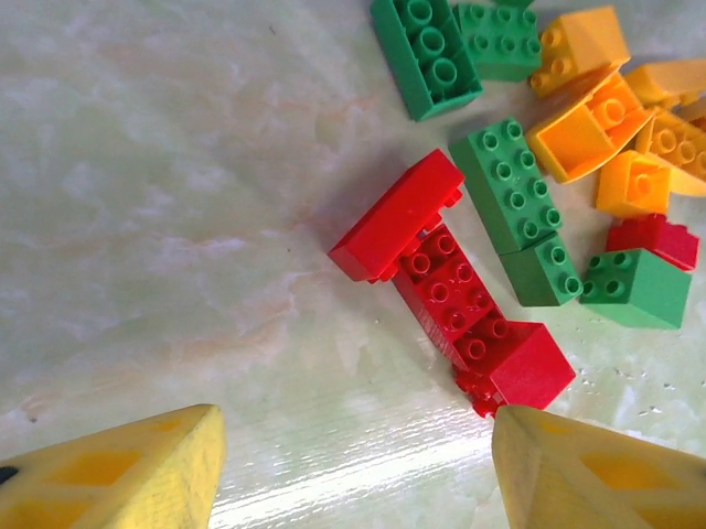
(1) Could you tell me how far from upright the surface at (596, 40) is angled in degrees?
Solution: 89
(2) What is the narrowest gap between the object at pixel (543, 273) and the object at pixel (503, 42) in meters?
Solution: 0.090
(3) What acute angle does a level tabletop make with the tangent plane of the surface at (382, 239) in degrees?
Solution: 3
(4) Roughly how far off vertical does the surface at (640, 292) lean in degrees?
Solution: 89
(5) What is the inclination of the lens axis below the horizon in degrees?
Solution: 72
